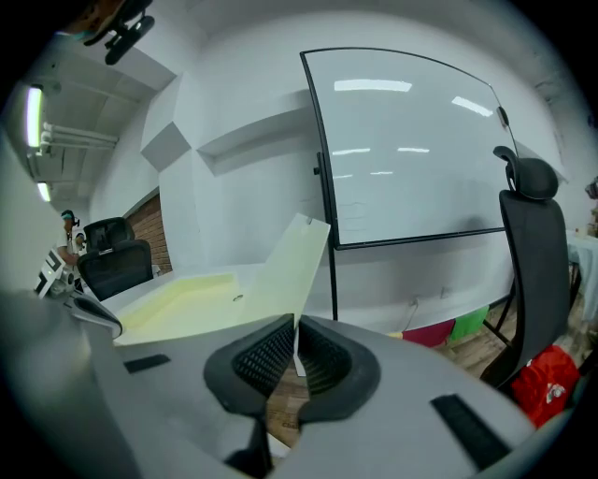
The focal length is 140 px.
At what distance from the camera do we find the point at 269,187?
752 mm

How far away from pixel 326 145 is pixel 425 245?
2.394 feet

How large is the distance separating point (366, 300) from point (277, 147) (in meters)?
1.024

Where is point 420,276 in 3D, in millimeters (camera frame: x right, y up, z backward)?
(703, -188, -659)

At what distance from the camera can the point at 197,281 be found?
0.363 m

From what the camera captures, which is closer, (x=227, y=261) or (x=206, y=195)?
(x=206, y=195)

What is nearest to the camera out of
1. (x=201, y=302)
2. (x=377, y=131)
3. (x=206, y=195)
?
(x=201, y=302)

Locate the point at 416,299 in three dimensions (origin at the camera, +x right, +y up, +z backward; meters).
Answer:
(0.723, -0.344, -0.686)

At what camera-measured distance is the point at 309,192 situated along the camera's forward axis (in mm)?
717

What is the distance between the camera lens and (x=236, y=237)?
0.851m

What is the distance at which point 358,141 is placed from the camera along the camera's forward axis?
1.227ft

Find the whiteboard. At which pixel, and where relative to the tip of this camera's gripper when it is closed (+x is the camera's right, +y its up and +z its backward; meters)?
(411,150), offset (0.380, 0.366, -0.234)

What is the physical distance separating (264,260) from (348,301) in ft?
1.835

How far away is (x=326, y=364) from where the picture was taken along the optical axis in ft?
0.230

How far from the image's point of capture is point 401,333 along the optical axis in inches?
17.87

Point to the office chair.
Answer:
(533, 270)

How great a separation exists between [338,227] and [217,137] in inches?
31.53

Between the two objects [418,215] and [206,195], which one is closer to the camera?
[418,215]

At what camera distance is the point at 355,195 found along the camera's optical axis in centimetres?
41.0
